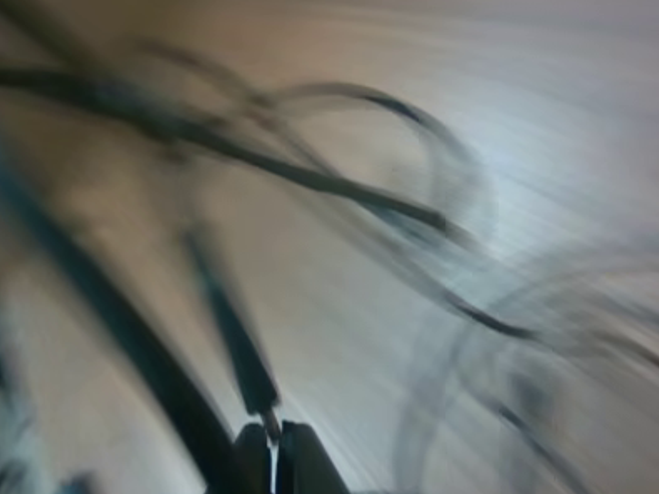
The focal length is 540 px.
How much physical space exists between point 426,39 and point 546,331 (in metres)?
0.215

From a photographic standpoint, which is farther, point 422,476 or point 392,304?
point 392,304

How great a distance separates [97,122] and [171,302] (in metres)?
0.329

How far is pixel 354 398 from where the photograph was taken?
1.069 feet

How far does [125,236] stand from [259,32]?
240 millimetres

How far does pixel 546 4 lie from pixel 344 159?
15.4 centimetres

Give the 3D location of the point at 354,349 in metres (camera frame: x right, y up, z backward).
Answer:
(0.015, -0.063, -0.336)

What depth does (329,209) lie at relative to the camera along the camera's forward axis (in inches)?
15.08

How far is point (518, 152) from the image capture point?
1.024 feet

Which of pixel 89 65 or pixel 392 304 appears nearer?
pixel 392 304

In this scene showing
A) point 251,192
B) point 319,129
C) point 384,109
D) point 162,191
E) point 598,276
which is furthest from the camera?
point 162,191

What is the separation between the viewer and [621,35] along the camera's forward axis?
0.298 meters

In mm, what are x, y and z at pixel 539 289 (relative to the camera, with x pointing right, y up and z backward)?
(105, -22, -282)

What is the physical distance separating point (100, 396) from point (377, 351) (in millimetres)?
299

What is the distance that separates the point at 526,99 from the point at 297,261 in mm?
177

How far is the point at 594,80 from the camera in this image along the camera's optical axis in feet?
0.982

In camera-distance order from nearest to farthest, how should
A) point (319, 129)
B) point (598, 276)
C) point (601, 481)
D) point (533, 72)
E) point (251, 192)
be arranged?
point (601, 481) → point (598, 276) → point (533, 72) → point (319, 129) → point (251, 192)

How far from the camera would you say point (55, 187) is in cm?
68.6

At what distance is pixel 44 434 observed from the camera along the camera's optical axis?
1.728 feet

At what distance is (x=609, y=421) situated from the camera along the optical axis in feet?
0.812

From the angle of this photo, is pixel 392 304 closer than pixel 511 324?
No

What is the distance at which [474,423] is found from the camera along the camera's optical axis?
281 millimetres

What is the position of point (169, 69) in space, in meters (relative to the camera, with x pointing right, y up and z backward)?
(-0.178, 0.197, -0.587)
